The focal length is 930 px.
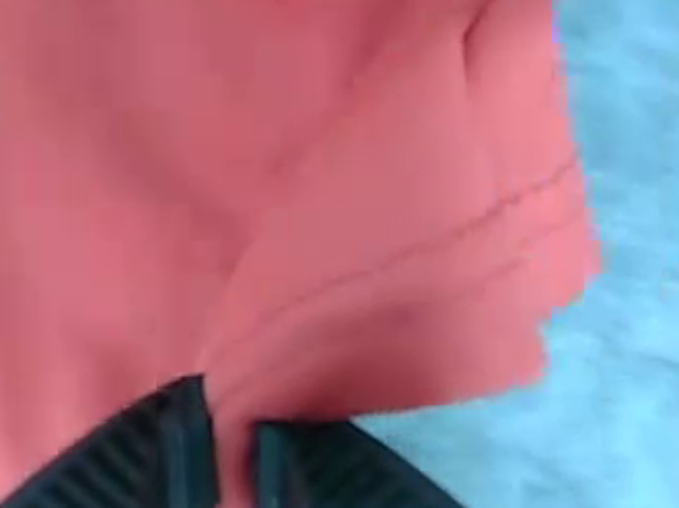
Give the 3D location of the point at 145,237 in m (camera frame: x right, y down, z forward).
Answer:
(-0.032, -0.003, 0.152)

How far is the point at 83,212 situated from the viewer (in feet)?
0.49

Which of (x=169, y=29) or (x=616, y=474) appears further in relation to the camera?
(x=616, y=474)

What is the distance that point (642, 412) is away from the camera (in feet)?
0.57

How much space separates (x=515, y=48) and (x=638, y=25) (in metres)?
0.03

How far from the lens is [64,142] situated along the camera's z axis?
14.7cm

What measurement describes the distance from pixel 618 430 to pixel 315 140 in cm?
8.0

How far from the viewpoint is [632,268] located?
0.547 feet

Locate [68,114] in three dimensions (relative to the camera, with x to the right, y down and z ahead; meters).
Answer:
(-0.043, -0.022, 0.146)

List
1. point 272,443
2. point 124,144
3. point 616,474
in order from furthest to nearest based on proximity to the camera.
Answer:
point 616,474
point 124,144
point 272,443

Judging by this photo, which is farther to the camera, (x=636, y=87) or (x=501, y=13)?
(x=636, y=87)

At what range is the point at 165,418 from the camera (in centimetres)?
12.1

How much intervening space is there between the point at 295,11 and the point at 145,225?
42 mm

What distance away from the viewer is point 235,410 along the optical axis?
0.13 meters

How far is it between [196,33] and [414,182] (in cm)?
4.1

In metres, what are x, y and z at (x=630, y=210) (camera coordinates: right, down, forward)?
(0.050, -0.007, 0.164)

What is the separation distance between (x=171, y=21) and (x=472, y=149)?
0.05 m

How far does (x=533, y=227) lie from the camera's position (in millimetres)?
148

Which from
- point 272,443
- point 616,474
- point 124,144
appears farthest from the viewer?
point 616,474

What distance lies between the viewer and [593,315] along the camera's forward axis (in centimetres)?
16.9

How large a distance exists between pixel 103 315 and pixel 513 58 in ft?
0.26

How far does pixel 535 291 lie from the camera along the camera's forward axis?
15.5cm

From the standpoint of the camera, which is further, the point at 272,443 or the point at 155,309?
the point at 155,309
